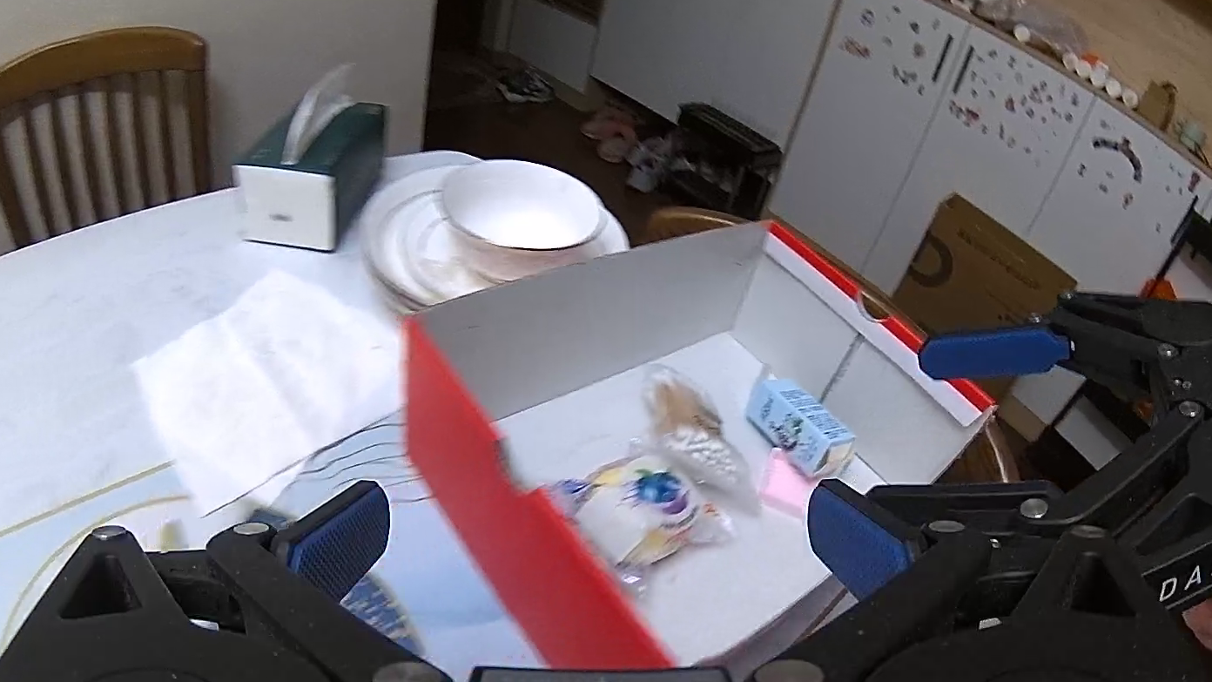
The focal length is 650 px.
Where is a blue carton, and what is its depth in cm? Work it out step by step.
Pixel: (798, 426)
Opposite edges: (779, 448), (821, 403)
Size in the image = sqrt((821 - 779)**2 + (448 - 403)**2) = 62 px
Actual size ~ 4.1 cm
Depth = focal length * actual size / size in the image = 650 * 4.1 / 62 = 43.0 cm
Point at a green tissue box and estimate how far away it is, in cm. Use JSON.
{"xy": [311, 178], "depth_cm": 45.2}
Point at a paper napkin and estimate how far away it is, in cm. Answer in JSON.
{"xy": [259, 361], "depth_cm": 39.2}
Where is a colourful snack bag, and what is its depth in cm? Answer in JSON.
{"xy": [650, 517], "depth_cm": 31.9}
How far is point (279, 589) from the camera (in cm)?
7.5
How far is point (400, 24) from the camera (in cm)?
118.8
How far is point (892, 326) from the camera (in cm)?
39.8
